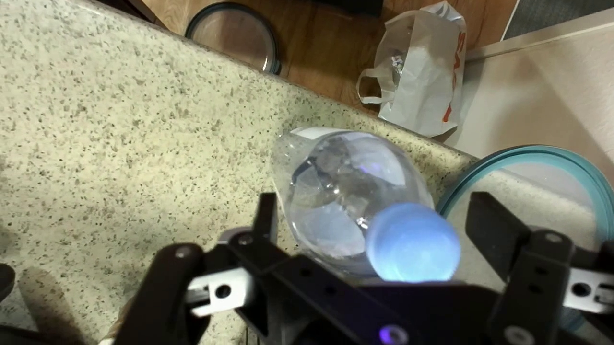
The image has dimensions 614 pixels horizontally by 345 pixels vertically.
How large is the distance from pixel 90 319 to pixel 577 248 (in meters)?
0.41

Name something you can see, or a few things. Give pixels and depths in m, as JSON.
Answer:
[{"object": "disc", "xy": [537, 155], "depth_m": 0.404}, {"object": "bottle", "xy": [331, 191], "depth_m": 0.176}, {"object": "cap", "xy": [414, 242], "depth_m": 0.125}]

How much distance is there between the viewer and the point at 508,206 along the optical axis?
417 millimetres

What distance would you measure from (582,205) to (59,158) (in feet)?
1.90

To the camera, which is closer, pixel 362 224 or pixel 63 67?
pixel 362 224

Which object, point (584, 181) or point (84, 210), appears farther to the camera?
point (584, 181)

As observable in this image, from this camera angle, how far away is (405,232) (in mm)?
125

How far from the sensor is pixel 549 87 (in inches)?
30.08

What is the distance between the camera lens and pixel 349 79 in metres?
1.19

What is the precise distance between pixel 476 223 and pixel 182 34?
44.55 inches

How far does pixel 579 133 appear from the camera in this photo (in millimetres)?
661

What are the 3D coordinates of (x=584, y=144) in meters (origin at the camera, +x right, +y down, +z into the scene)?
(0.503, -0.052, 0.643)

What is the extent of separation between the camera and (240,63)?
343mm

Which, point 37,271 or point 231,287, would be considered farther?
point 37,271

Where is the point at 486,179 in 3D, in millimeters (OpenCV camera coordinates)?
(205, 7, 405)

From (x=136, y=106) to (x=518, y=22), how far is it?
1.38m

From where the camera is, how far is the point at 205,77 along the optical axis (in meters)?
0.34

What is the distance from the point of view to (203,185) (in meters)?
0.35
